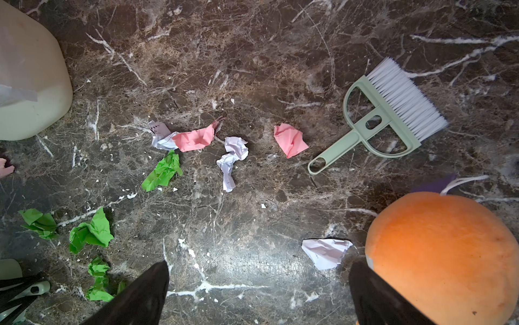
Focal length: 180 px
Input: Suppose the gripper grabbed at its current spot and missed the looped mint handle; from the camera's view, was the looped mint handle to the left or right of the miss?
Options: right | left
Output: right
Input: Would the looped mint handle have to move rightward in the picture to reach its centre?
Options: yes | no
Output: no
